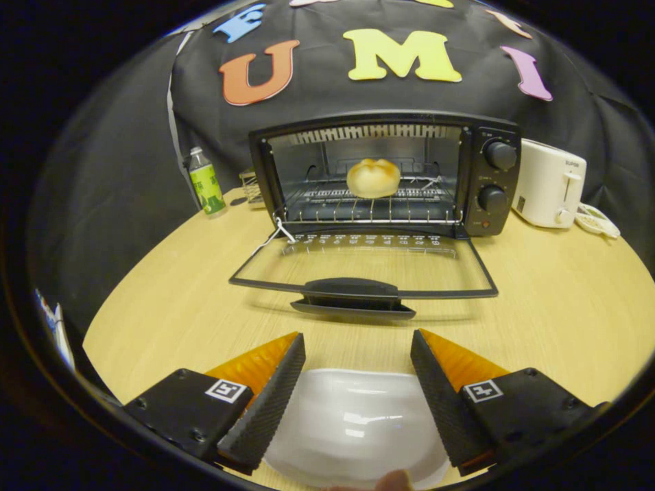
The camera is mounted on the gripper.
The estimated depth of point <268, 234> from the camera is 14.7 inches.
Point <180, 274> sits 12.3 inches from the camera.
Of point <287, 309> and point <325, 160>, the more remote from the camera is point <325, 160>.
